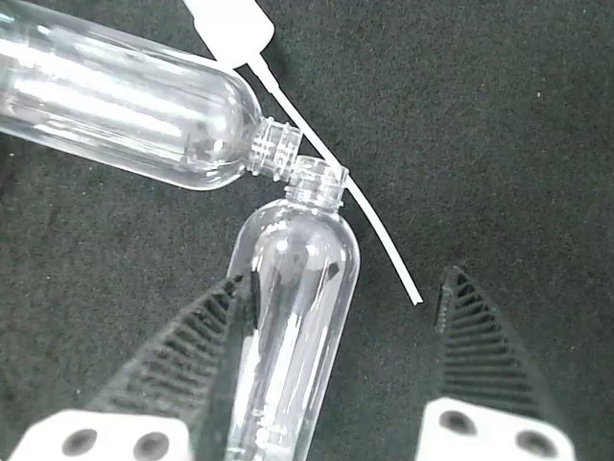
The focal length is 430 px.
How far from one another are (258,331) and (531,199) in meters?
0.12

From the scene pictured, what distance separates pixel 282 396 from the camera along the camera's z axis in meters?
0.14

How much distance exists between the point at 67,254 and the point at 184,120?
7.7 cm

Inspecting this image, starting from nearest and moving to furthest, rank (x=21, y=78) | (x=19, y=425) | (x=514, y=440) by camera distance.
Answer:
(x=514, y=440) < (x=21, y=78) < (x=19, y=425)

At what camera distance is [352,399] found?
171 mm

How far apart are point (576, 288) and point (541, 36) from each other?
10.2 centimetres

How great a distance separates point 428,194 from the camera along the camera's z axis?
0.17 metres

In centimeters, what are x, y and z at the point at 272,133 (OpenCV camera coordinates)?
(-0.9, -3.0, 14.2)

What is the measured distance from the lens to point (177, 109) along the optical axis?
0.14 m

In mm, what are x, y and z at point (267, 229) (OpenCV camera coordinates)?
(-11, 1, 139)

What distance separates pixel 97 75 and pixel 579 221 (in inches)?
7.23

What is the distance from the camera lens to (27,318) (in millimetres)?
167

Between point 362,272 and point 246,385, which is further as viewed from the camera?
point 362,272

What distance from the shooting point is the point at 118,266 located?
16.9 centimetres

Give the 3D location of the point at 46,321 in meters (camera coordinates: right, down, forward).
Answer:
(-0.098, 0.037, 0.168)

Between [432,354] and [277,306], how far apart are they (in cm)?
7.3

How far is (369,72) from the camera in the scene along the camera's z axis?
174mm

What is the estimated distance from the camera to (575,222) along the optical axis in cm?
17.5

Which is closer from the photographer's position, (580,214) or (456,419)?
(456,419)

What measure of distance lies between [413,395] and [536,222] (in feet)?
0.28

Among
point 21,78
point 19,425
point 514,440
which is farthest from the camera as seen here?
point 19,425

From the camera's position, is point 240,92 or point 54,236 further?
point 54,236

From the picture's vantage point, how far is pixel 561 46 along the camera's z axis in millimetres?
176
